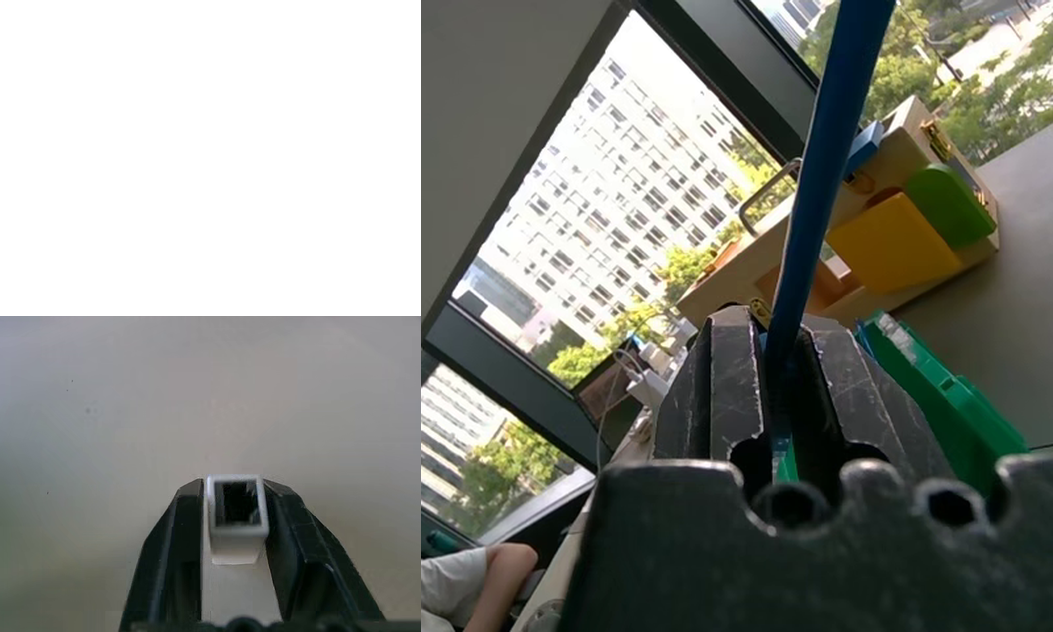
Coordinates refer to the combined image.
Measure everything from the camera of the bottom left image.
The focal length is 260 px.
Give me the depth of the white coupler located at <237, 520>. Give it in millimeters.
90
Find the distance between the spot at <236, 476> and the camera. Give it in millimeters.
85
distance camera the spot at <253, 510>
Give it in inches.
3.3
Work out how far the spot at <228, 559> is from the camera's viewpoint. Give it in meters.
0.094
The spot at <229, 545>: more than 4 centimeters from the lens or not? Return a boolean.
True
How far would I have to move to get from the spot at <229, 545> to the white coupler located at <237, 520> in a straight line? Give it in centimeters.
0.9
